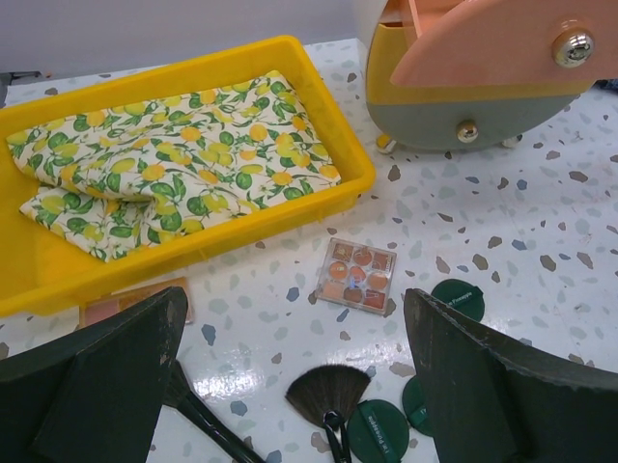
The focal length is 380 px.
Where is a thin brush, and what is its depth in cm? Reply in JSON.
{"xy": [326, 394], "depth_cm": 32.3}
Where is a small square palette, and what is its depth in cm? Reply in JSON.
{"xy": [357, 270], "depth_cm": 38.0}
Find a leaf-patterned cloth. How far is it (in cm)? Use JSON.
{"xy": [142, 174], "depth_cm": 36.0}
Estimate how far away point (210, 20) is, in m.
0.524
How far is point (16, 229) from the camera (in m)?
0.387
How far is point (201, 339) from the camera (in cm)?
35.8
